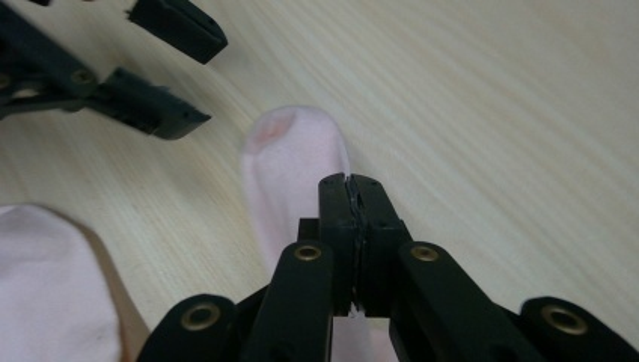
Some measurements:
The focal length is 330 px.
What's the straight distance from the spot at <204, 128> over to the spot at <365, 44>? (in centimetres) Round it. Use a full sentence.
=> Measured point to point, the spot at <204, 128> and the spot at <365, 44> are 11 cm apart.
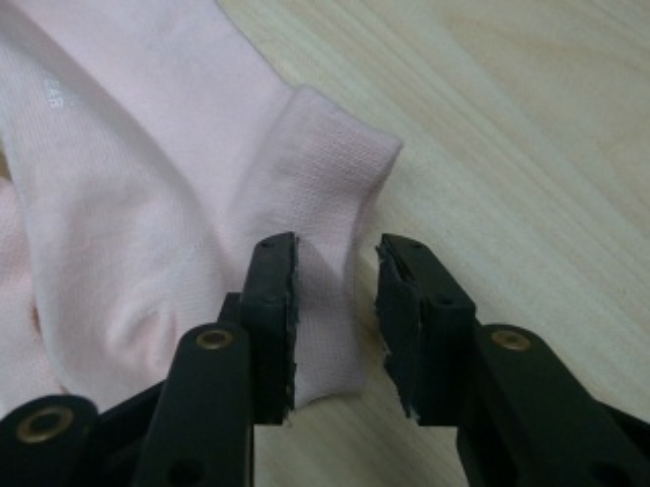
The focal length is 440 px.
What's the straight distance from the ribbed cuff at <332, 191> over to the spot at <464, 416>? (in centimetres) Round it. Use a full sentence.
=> Measured point to point, the ribbed cuff at <332, 191> and the spot at <464, 416> are 5 cm apart.
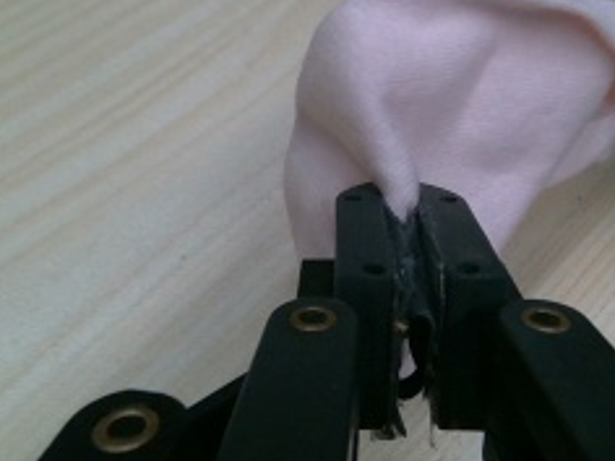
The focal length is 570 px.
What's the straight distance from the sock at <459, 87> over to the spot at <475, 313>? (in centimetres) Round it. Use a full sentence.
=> Measured point to point, the sock at <459, 87> and the spot at <475, 313> are 5 cm apart.
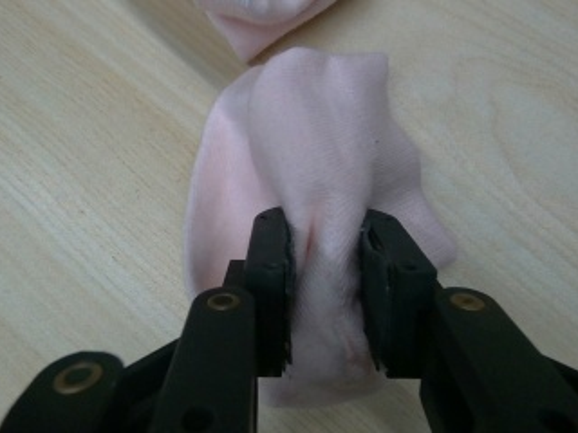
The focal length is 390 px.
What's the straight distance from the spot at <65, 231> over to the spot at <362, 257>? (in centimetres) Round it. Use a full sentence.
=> Measured point to point, the spot at <65, 231> and the spot at <362, 257> are 9 cm apart.
